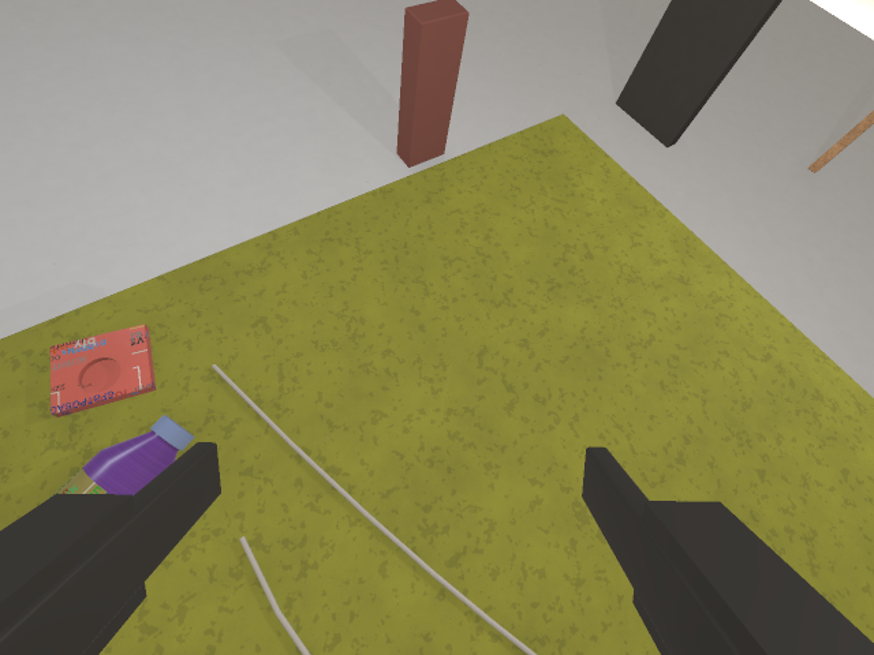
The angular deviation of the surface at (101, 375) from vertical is 90 deg.
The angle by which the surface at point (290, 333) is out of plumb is 90 deg.
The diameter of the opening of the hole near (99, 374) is 3 centimeters.
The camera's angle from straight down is 28 deg.
